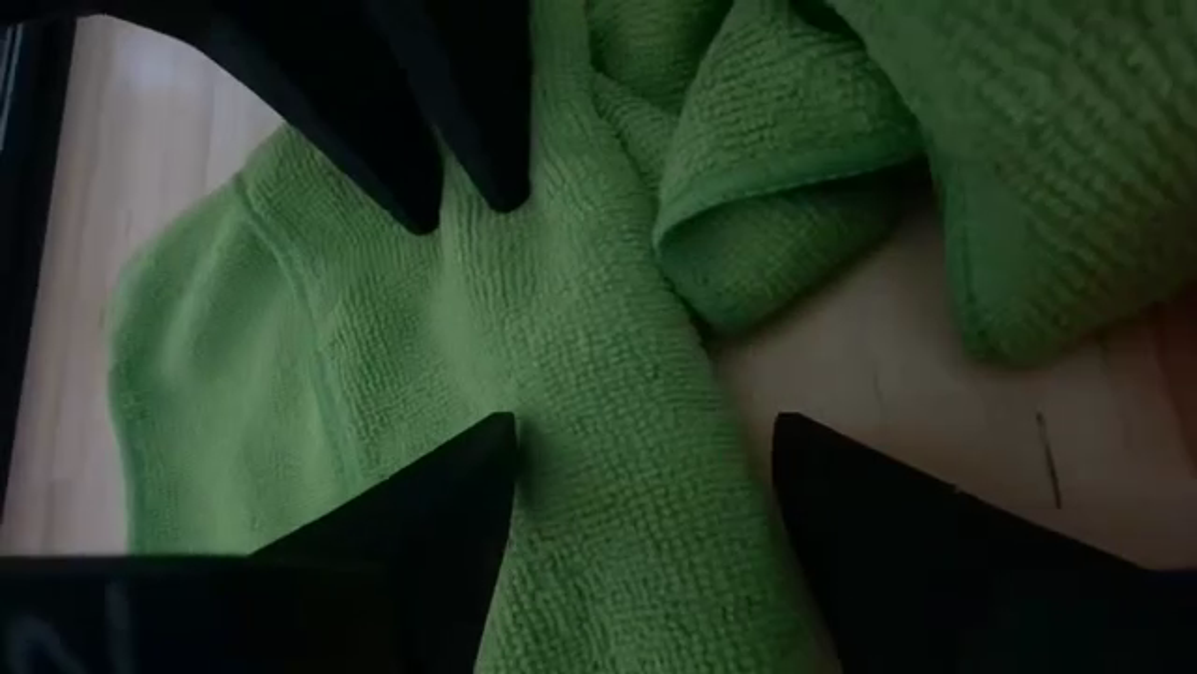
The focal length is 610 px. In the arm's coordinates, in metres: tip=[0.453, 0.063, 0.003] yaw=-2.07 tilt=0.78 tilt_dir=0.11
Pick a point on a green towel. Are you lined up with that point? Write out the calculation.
Green towel: pixel (636, 450)
Spot straight below the gripper: (659, 448)
Offset right in the image: about 0.002 m
Offset up in the image: about -0.001 m
Image right, in the arm's axes = (cos(yaw), sin(yaw)) = (cos(-2.07), sin(-2.07)) = (-0.479, -0.878)
Image up, in the arm's axes = (-sin(yaw), cos(yaw)) = (0.878, -0.479)
Move = offset right * image right + offset up * image up = 0.002 * (-0.479, -0.878) + (-0.001) * (0.878, -0.479) = (-0.002, -0.001) m
New position = tip + move = (0.453, 0.063) + (-0.002, -0.001) = (0.451, 0.062) m
Distance to move = sqrt((-0.002)^2 + (-0.001)^2) = 0.002 m
Lined up (within 0.02 m)? 0.002 < 0.02, so yes
